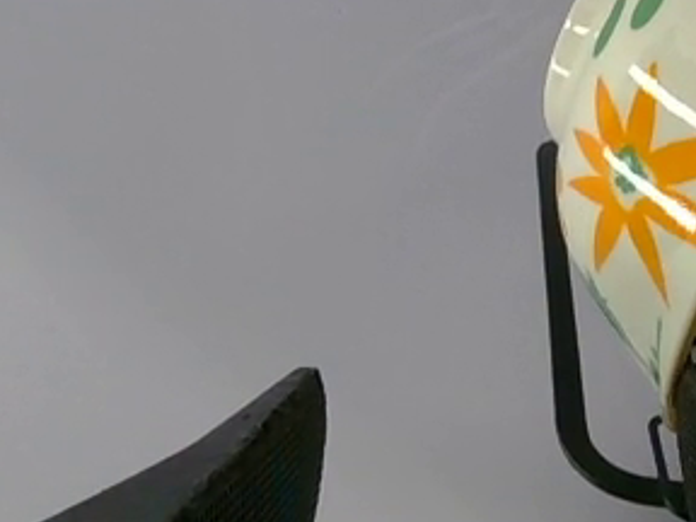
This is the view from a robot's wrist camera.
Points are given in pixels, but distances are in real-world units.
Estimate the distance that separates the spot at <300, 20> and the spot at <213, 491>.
About 371 mm.
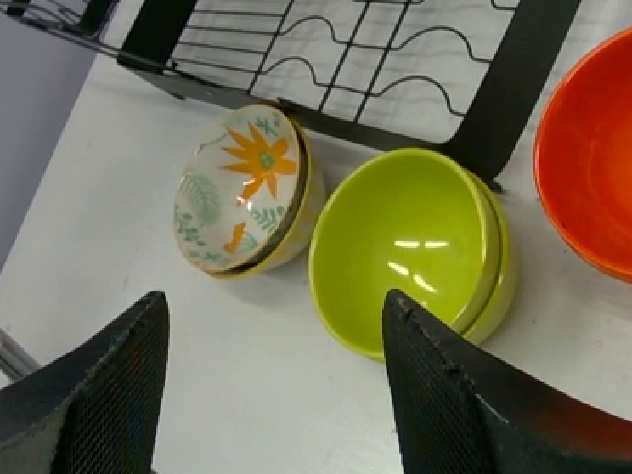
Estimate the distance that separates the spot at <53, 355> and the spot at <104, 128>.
About 256 mm.
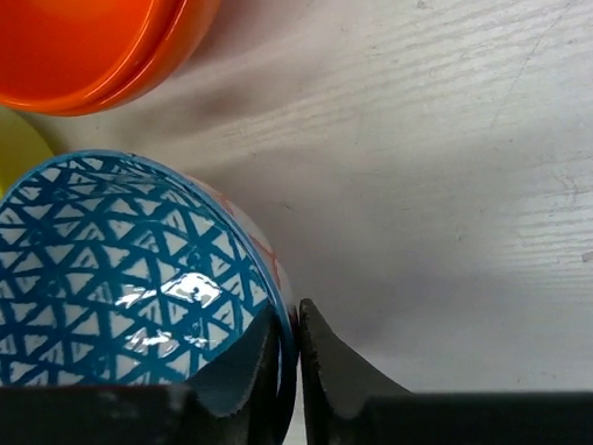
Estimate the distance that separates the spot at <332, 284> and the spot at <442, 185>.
About 56 mm.
